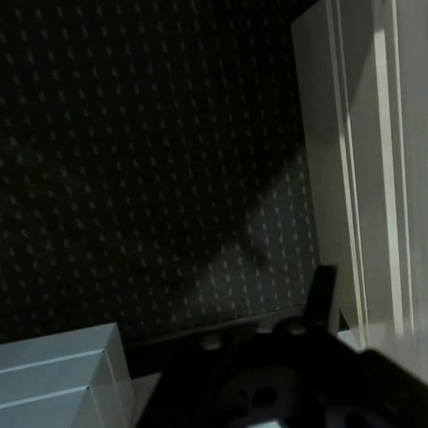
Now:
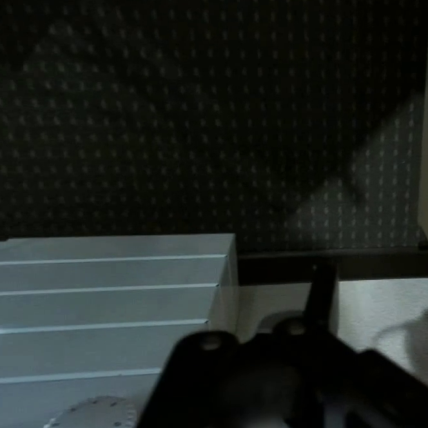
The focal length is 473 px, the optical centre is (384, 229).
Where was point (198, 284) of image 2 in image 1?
[62, 391]
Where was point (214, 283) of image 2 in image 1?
[83, 386]
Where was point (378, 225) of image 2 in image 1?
[287, 284]
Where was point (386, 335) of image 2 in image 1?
hidden
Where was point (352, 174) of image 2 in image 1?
[249, 235]
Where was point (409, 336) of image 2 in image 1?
hidden
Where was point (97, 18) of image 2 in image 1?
out of view
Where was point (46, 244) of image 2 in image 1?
out of view
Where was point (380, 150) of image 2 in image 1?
[275, 207]
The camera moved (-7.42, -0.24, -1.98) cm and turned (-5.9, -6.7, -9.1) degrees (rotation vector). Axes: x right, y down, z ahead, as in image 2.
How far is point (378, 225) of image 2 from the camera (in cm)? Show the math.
In image 1: (287, 284)
Lens distortion: small
Without the rotation = (287, 284) rotated by (5.9, 6.7, 9.1) degrees = (340, 223)
Disparity in x = 340 − 378 = -38 px
Pixels from centre = 340 − 384 = -44 px
Depth = (focal length × move right − pixels from centre × move ahead) / disparity = (473 × (-7.42) − (-44) × (-1.98)) / (-38) = (-3509.66 − 87.12) / (-38) = -3596.78 / (-38) = 94.7 cm
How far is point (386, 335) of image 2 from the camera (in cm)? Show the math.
In image 1: hidden, so can't triangulate
Depth ≈ 75.4 cm
